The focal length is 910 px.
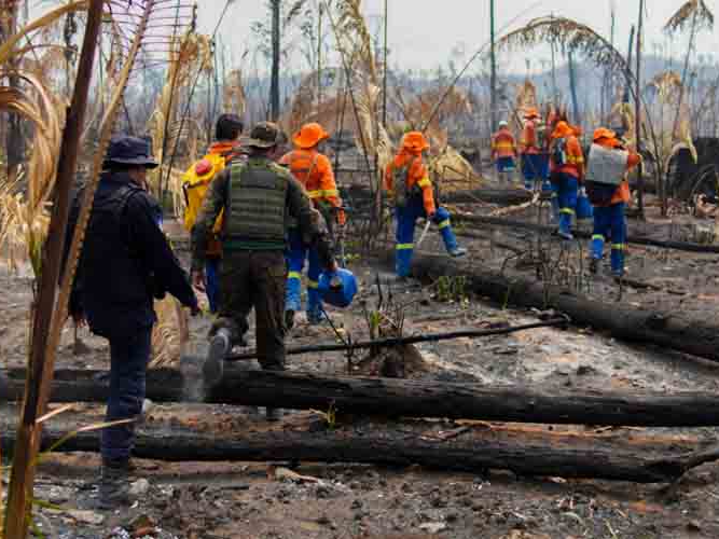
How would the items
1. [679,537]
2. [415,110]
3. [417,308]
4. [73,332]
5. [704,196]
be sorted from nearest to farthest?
[679,537] → [73,332] → [417,308] → [415,110] → [704,196]

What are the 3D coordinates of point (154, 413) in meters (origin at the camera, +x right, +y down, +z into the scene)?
(-1.21, 0.85, 5.36)

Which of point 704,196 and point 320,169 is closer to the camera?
point 320,169

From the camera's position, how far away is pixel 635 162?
9.82m

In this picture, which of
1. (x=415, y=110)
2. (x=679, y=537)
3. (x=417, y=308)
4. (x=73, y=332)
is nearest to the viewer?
(x=679, y=537)

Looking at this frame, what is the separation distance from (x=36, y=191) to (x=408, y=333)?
5.05 m

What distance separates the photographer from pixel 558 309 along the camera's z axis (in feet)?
25.5

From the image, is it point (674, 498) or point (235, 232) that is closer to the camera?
point (674, 498)

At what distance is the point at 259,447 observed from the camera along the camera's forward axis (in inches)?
173

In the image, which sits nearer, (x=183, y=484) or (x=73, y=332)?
(x=183, y=484)

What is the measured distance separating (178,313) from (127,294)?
1.38 meters

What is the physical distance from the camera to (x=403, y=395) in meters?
4.70

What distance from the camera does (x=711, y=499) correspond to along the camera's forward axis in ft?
13.6

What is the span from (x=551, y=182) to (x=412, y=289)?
10.6 feet

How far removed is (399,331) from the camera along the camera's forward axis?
5854 millimetres

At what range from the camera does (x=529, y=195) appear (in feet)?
48.4

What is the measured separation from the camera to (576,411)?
15.2 ft

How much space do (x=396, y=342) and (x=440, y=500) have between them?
70.5 inches

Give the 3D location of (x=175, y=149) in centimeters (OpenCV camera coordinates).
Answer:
(-170, -111, 837)

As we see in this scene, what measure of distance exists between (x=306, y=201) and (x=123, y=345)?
1.60 m

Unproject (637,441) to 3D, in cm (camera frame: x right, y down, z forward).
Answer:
(148, 92, 488)

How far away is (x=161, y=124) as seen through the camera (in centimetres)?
856

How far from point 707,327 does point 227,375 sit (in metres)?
3.33
